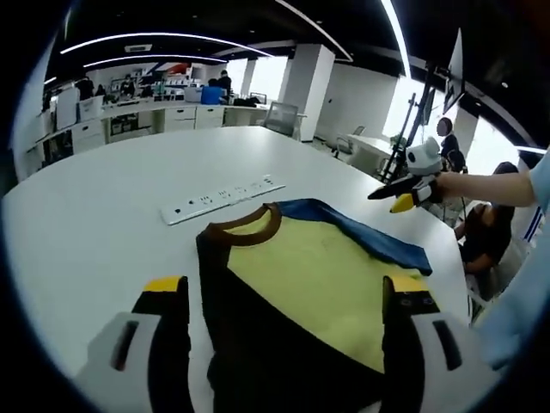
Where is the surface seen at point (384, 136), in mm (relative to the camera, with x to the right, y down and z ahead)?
(2574, -1667, 3910)

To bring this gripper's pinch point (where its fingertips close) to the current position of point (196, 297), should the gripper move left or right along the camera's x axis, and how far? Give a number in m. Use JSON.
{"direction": "left", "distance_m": 0.097}

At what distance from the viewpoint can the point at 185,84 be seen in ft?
13.961

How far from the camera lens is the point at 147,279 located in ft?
0.523

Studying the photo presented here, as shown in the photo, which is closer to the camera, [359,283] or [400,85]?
[359,283]

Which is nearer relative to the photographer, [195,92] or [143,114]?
[195,92]

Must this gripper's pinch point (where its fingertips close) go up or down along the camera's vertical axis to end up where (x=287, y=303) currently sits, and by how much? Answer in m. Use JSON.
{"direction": "down", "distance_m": 0.067}

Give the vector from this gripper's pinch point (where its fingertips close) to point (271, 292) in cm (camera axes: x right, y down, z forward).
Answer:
(-1.2, 5.8, 7.1)

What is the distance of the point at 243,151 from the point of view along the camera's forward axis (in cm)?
58.9

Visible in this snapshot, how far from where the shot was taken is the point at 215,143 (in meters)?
0.609

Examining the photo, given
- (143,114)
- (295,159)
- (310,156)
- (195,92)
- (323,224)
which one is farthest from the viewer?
(143,114)

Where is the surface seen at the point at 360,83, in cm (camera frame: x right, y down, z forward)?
(204.5, -314.1, 377.8)

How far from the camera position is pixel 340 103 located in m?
4.287

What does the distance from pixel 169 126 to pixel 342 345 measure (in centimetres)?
222.3

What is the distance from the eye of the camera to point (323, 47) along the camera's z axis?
9.912ft

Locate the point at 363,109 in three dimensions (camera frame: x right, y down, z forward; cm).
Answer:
(208.1, -241.5, 400.2)

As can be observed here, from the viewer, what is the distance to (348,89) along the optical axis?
4020 millimetres

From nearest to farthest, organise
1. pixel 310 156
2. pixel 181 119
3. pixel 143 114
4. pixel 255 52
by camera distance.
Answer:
pixel 310 156
pixel 181 119
pixel 143 114
pixel 255 52

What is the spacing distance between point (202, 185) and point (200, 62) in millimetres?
7765

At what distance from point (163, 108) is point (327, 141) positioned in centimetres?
428.2

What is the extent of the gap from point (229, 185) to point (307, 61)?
4.420 meters

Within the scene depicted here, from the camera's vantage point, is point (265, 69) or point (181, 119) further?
point (265, 69)

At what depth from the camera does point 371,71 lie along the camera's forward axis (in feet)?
11.396

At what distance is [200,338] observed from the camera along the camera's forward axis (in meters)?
0.128

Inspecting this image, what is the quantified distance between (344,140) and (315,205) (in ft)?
9.151

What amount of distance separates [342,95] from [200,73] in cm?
399.2

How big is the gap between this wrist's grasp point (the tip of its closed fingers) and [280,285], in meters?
0.099
